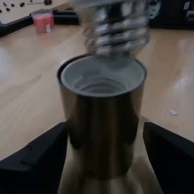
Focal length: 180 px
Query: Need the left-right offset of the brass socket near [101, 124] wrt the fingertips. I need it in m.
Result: left: 0.004m
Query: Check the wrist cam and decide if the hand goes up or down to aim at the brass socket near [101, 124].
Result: up
